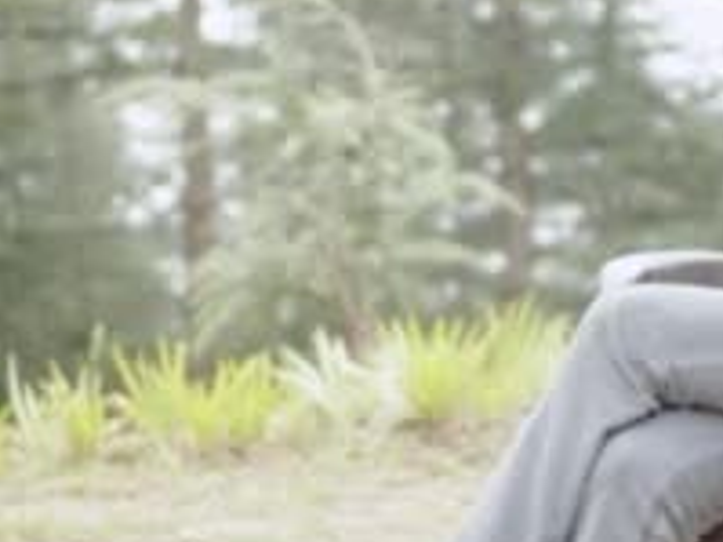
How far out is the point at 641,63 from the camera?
14101 mm

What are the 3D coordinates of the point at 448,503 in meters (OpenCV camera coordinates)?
(0.20, 0.53, 4.37)

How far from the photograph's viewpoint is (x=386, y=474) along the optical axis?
470cm

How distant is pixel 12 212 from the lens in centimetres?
1375

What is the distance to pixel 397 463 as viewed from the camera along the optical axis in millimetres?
4826

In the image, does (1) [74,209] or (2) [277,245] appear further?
(1) [74,209]

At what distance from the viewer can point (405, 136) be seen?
27.4ft

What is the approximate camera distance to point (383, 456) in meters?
4.90

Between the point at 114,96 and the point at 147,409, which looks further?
the point at 114,96

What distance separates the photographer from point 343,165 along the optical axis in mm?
8440

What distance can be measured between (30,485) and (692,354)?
11.0 ft

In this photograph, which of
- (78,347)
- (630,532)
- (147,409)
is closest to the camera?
(630,532)

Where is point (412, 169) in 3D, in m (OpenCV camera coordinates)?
(0.23, -0.45, 8.42)

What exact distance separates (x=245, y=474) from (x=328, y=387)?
1.64 feet

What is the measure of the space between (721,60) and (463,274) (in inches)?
96.3

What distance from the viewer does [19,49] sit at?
12922 mm

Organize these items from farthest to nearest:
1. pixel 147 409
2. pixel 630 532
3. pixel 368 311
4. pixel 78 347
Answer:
pixel 78 347, pixel 368 311, pixel 147 409, pixel 630 532

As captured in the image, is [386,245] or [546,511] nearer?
[546,511]

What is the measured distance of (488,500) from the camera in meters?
1.66

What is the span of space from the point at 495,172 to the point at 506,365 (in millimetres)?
7860

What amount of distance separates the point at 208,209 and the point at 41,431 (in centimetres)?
582

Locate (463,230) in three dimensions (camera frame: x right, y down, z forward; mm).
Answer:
(770, -302, 14438)

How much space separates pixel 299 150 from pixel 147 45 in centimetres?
438
